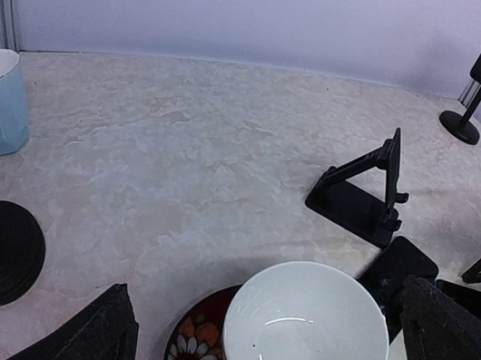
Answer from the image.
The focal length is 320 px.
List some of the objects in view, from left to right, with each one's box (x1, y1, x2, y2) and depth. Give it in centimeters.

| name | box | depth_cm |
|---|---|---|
| black stand | [305, 129, 408, 248] | 38.4 |
| black stand | [357, 236, 438, 343] | 30.4 |
| black round base | [439, 111, 480, 145] | 63.1 |

